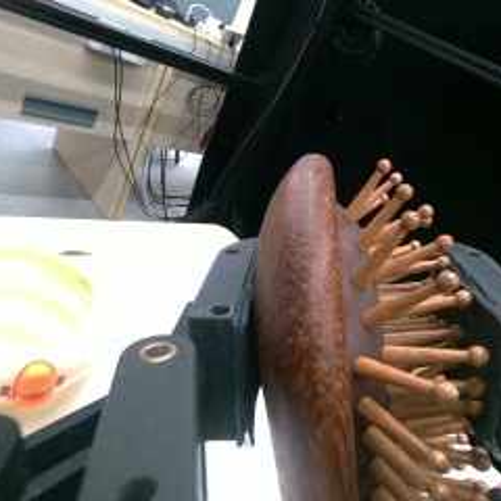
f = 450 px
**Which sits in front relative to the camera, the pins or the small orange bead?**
Comparing the pins and the small orange bead, the smaller distance from the camera belongs to the pins.

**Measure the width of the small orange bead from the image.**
The width across the small orange bead works out to 18 millimeters.

